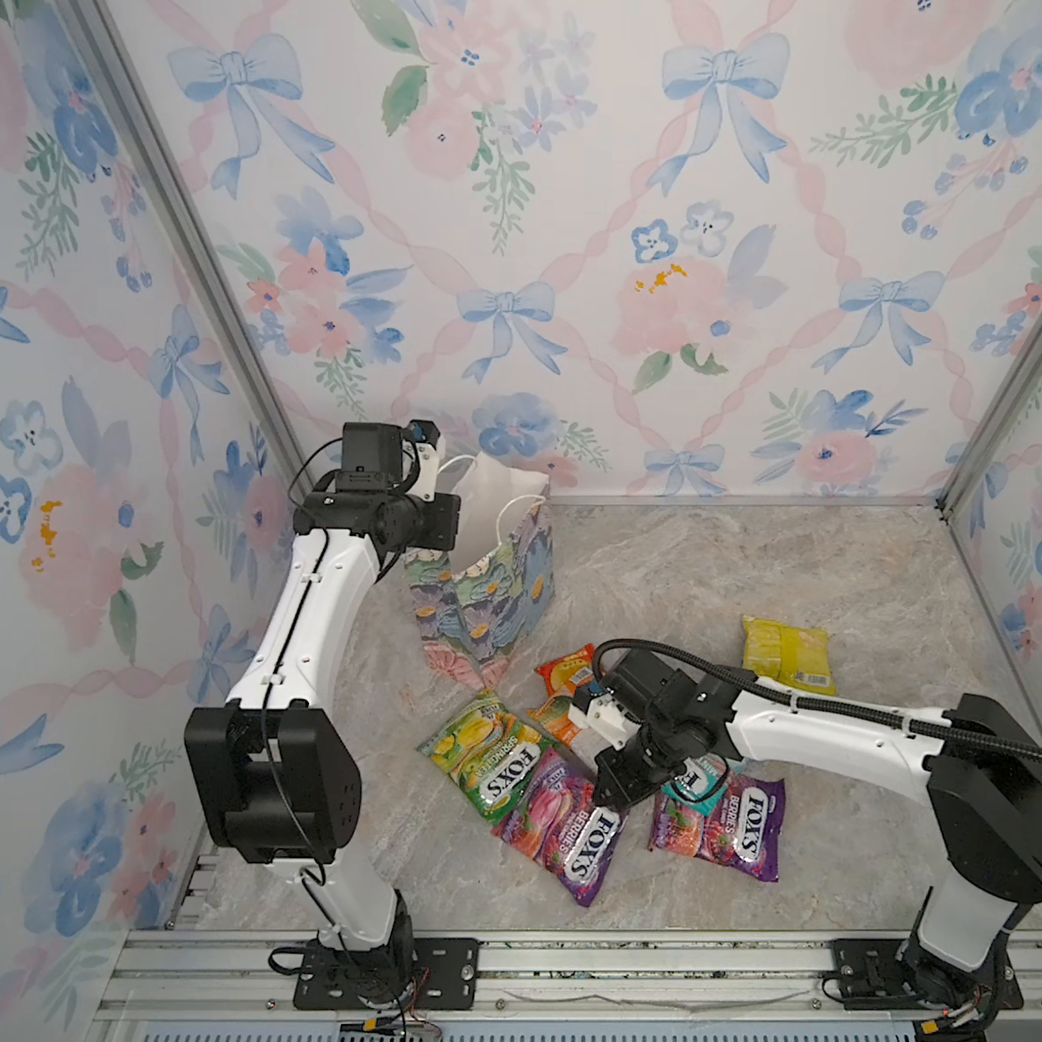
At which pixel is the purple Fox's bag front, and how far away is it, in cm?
(744, 828), 83.2 cm
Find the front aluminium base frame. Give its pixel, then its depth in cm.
(547, 999), 74.6 cm
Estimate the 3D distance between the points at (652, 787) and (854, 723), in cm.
28.3
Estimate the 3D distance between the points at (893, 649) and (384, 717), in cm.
77.7
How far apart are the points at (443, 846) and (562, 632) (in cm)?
35.6
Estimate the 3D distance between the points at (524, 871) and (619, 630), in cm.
38.1
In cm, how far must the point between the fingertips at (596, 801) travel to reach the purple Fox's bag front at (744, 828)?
18.9
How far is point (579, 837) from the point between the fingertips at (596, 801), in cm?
4.6
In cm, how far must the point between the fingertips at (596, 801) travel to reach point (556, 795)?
5.0
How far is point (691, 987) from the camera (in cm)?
75.0
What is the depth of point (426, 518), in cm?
75.3
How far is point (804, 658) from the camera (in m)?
0.979
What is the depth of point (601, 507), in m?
1.225
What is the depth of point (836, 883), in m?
0.820
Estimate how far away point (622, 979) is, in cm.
76.2
